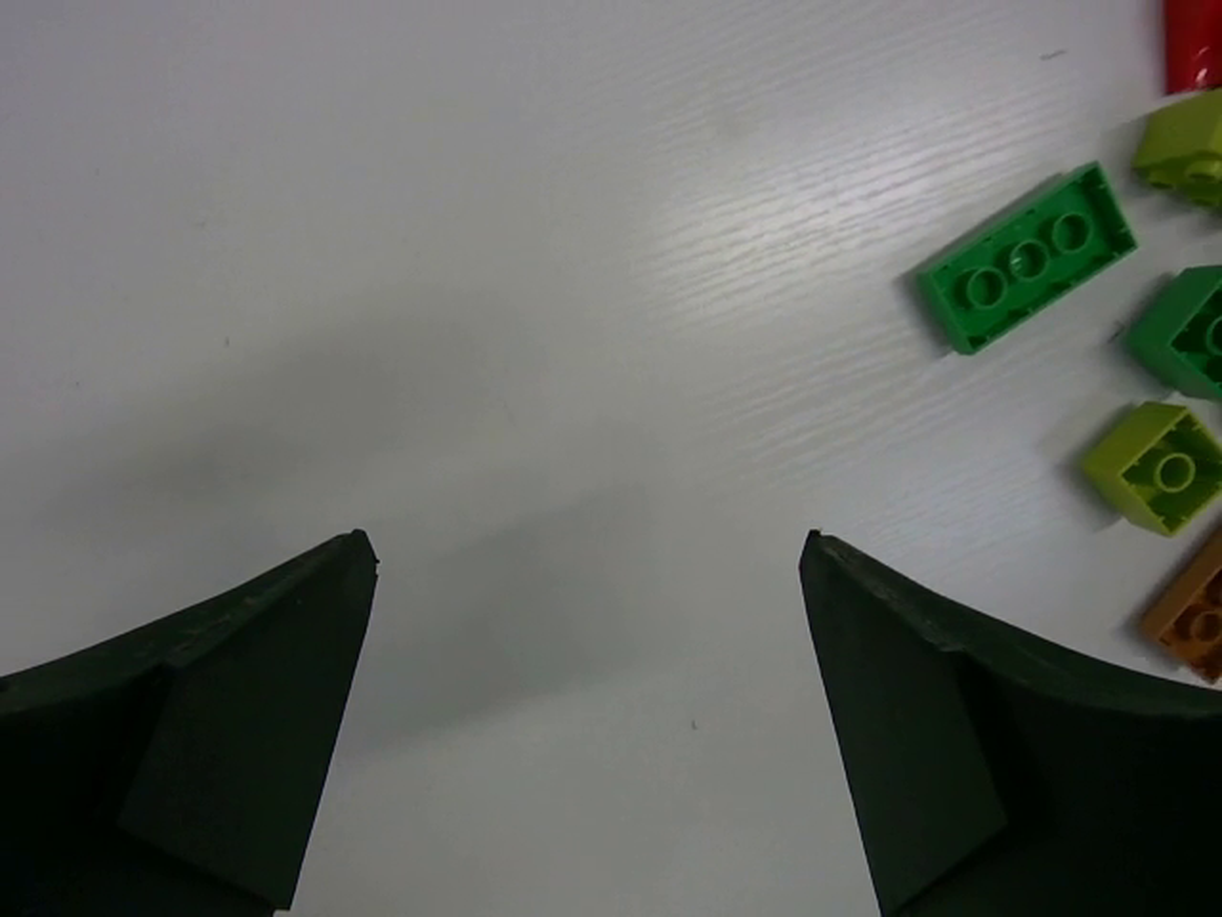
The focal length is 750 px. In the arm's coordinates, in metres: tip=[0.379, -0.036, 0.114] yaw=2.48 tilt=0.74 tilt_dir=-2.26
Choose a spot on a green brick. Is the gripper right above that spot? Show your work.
Green brick: pixel (1037, 253)
Spot straight below the gripper: (587, 474)
Offset right in the picture ≈ 0.147 m
Offset up in the picture ≈ 0.072 m
Picture right, in the arm's axes = (cos(yaw), sin(yaw)) = (cos(2.48), sin(2.48)) = (-0.789, 0.614)
Picture up, in the arm's axes = (-sin(yaw), cos(yaw)) = (-0.614, -0.789)
Move = offset right × picture right + offset up × picture up = 0.147 × (-0.789, 0.614) + 0.072 × (-0.614, -0.789) = (-0.160, 0.033) m
New position = tip + move = (0.379, -0.036) + (-0.160, 0.033) = (0.219, -0.003) m
Distance to move = √((-0.160)² + 0.033²) = 0.163 m
Lined up (within 0.02 m)? 0.163 ≥ 0.02, so no
